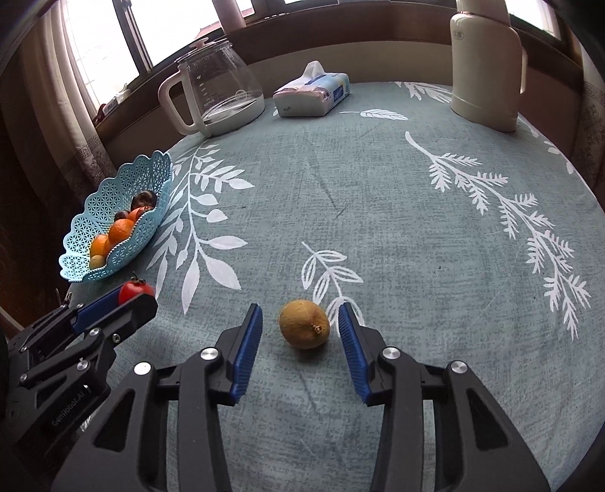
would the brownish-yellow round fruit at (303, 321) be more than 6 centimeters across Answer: No
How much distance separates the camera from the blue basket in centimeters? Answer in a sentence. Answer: Relative to the camera, the blue basket sits at a depth of 28.6 centimeters.
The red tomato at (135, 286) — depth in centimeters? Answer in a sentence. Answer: The range from the camera to the red tomato at (135, 286) is 12.4 centimeters.
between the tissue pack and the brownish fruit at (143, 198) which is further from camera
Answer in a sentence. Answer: Between the tissue pack and the brownish fruit at (143, 198), the more distant from the lens is the tissue pack.
